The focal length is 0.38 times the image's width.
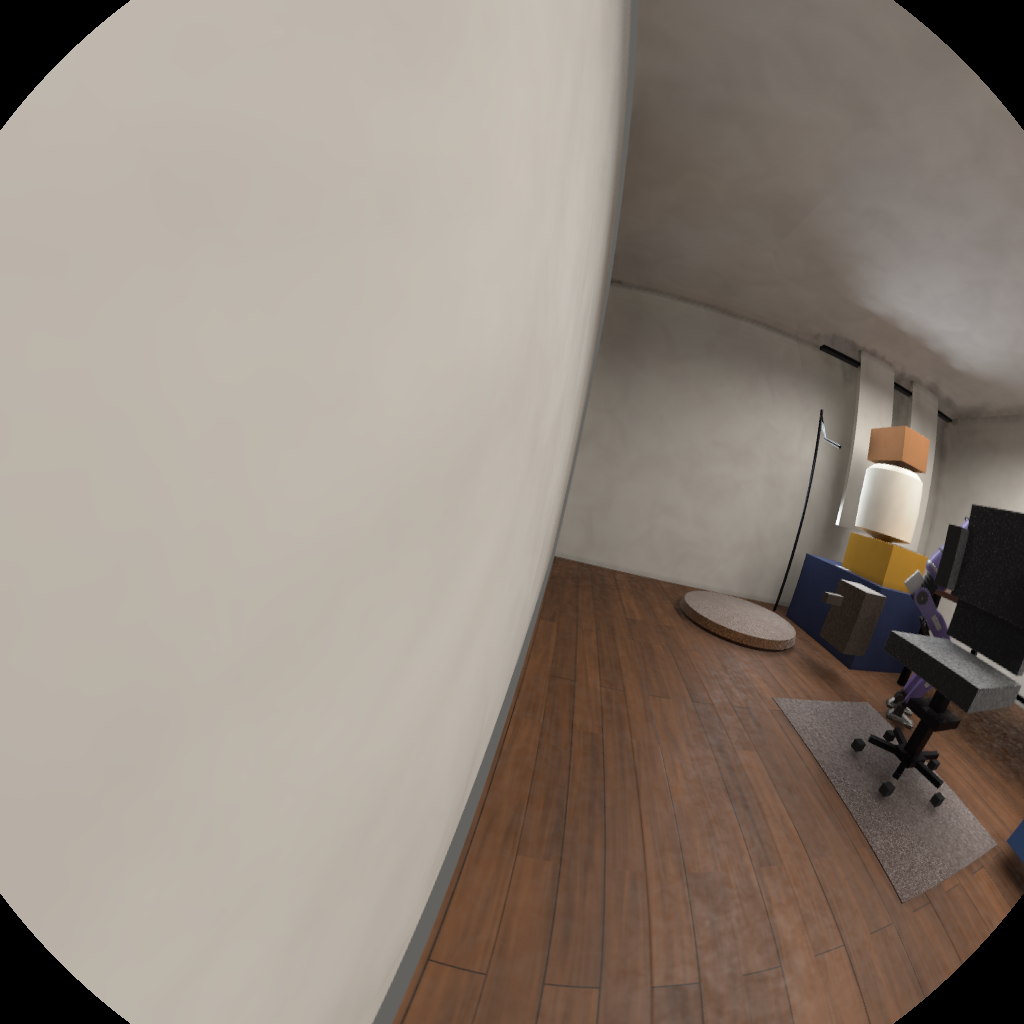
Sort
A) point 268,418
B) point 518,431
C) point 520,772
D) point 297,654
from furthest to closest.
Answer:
point 520,772 > point 518,431 > point 297,654 > point 268,418

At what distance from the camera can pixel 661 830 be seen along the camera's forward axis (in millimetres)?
744

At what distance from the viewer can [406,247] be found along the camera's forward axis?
0.283 ft

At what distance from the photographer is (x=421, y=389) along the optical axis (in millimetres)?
124

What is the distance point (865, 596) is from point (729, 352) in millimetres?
2501

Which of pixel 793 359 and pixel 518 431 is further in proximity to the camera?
pixel 793 359

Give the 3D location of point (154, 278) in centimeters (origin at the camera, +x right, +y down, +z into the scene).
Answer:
(-4.7, -3.1, 2.8)

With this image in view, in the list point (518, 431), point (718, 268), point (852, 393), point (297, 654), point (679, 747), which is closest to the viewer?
point (297, 654)

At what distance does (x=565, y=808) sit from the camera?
2.701 feet

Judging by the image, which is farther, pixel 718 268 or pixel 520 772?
pixel 718 268

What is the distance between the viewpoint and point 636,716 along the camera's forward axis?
1304 millimetres

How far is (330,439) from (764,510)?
12.952 ft

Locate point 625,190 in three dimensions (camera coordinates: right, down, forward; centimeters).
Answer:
(71.3, -202.0, 175.0)

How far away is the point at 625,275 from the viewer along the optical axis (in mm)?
2936

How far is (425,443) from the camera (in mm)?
140

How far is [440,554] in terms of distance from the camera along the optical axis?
19.1cm

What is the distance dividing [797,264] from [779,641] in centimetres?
264.0

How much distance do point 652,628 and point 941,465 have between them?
4.622 meters

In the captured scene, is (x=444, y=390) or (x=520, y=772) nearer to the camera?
(x=444, y=390)

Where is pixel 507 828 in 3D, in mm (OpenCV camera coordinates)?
(-11, 788, 732)

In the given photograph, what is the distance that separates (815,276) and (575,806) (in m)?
3.388

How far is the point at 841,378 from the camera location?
2808mm

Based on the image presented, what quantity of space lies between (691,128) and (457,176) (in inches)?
86.34
